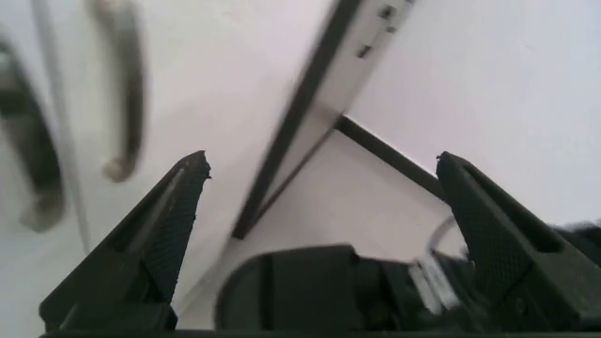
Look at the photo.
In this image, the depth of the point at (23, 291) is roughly 7.9in.
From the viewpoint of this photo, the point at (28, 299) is 8.0in away.
